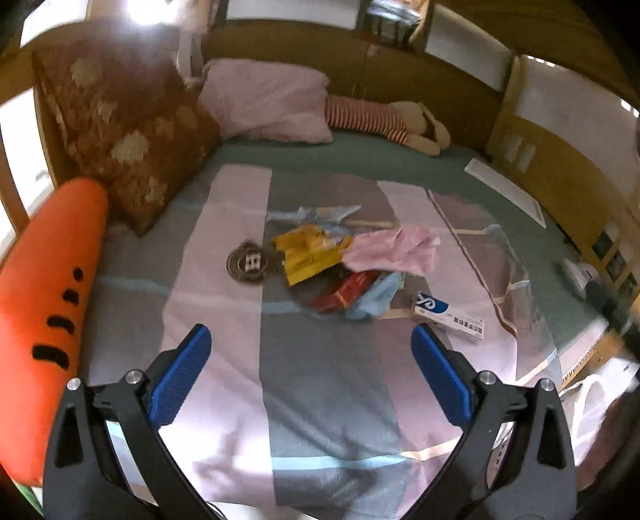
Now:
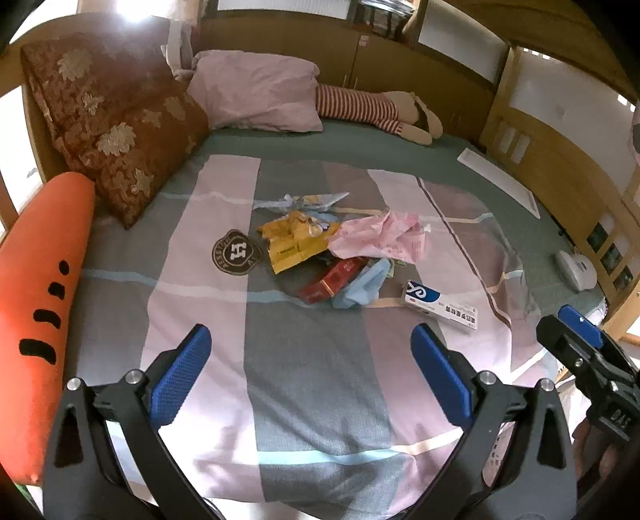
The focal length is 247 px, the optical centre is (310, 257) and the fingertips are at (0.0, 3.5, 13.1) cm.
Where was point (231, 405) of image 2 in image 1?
[243, 411]
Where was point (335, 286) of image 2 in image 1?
[348, 298]
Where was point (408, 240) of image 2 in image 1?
[419, 253]
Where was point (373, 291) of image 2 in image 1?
[384, 303]
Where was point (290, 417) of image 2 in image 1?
[303, 423]
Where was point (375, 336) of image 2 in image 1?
[386, 346]
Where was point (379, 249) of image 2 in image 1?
[391, 263]
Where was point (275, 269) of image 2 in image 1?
[290, 281]
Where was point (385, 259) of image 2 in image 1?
[397, 272]
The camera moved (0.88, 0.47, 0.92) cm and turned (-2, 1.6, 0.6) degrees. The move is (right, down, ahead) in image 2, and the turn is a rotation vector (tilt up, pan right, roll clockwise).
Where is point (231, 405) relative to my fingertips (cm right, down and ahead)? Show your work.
Match in image 1: (243, 411)
Lens distortion: too large to triangulate
Depth by eye ≈ 20.9 cm
Right of the camera ≈ -8.1 cm
Down from the camera ≈ 15.1 cm
From the fingertips = (right, down, depth) - fingertips = (-8.1, 15.1, 20.9) - (0.0, 3.5, 13.1) = (-8.1, 11.6, 7.8) cm
Is that point where the fingertips would close? no
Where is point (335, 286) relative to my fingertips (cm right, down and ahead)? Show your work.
Match in image 1: (348, 298)
Lens distortion: small
Without the rotation = (348, 298) rotated by (2, -1.6, -0.6) degrees = (341, 289)
Shift in x = 341 - 335 = 6 px, too small to triangulate
Depth by eye ≈ 27.8 cm
Right of the camera = (x - centre x) × depth / focal length = (335 - 310) × 27.8 / 247 = 2.8 cm
Down from the camera = (y - centre y) × depth / focal length = (286 - 257) × 27.8 / 247 = 3.3 cm
From the fingertips = (right, down, depth) - fingertips = (2.8, 3.3, 27.8) - (0.0, 3.5, 13.1) = (2.8, -0.2, 14.7) cm
Is that point where the fingertips would close? no
